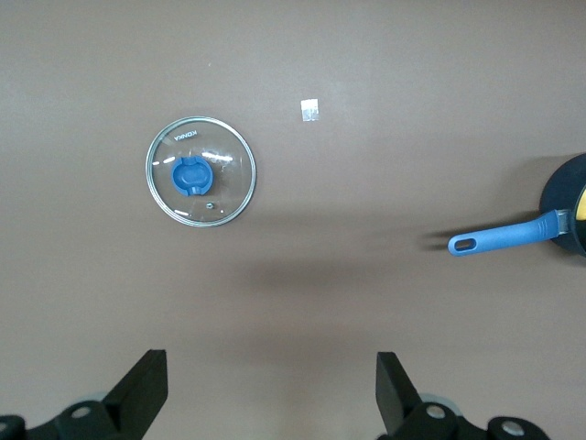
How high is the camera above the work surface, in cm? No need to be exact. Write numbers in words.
Fifty-five centimetres
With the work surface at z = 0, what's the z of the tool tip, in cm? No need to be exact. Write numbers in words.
Forty centimetres
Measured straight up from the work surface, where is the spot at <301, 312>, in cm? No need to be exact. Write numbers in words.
Zero centimetres
